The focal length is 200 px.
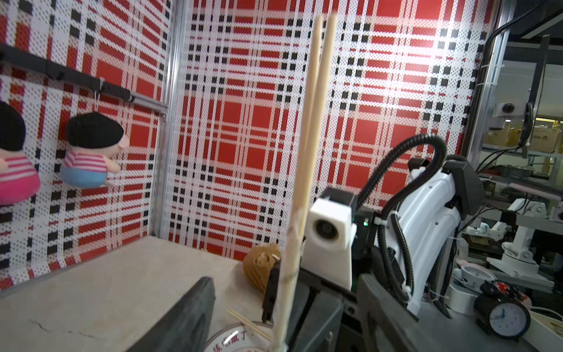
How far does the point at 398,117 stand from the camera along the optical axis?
0.631m

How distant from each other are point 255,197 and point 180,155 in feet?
1.104

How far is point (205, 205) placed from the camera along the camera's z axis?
76.4cm

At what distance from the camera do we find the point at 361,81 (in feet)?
2.114

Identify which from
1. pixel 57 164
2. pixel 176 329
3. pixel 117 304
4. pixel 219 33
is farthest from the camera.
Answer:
pixel 219 33

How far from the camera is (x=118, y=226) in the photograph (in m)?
0.655

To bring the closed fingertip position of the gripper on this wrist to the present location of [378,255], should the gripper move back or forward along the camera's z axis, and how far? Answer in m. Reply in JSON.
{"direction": "forward", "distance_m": 0.165}

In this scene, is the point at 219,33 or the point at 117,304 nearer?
the point at 117,304

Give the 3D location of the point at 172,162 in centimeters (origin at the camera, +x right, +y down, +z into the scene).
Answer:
(-44.0, -4.1, 77.7)

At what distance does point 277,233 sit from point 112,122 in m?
0.564

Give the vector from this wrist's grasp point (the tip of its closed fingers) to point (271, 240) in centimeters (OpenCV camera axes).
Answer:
(-4.8, 17.8, 63.0)

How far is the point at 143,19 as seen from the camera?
2.016 ft

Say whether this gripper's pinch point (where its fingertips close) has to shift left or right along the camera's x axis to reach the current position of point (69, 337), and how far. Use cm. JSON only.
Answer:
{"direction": "left", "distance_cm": 37.6}

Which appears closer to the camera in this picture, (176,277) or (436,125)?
(176,277)

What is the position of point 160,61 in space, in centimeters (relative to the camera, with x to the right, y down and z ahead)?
(-43.7, -37.3, 69.8)

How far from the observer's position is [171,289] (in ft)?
1.610

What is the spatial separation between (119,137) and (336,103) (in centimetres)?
62.6

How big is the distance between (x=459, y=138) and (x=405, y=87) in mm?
216

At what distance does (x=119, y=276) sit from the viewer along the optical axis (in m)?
0.504

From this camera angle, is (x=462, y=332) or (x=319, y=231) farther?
(x=462, y=332)

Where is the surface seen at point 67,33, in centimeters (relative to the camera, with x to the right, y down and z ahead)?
(-49.6, -29.8, 45.1)

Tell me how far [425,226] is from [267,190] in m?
0.485

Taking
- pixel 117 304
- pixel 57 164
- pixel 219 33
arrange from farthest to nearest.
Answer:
pixel 219 33
pixel 57 164
pixel 117 304

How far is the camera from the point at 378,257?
260mm

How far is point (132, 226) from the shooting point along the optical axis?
0.702 m

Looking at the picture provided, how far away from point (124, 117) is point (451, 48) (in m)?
1.018

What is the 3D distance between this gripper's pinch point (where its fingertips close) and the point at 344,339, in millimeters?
127
